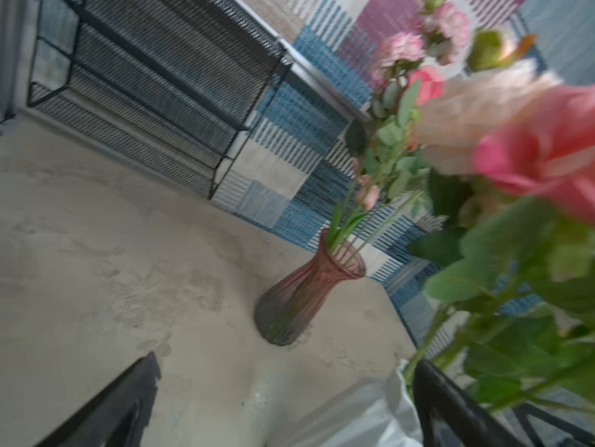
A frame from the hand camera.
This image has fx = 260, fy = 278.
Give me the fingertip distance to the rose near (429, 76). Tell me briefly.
Approximately 44.2 cm.
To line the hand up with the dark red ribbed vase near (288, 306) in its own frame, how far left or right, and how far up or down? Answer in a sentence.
You'd move 1.0 cm to the right and 24.3 cm down.
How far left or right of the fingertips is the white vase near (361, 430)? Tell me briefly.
About 8.1 cm to the right, I think.
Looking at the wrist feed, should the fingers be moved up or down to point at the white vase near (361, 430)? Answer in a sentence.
The answer is down.
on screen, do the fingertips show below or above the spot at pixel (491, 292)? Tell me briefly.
The fingertips appear below the spot at pixel (491, 292) in the image.
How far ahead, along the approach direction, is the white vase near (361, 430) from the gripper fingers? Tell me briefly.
Estimated 9.2 cm.
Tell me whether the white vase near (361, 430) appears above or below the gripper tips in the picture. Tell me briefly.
The white vase near (361, 430) appears below the gripper tips in the picture.
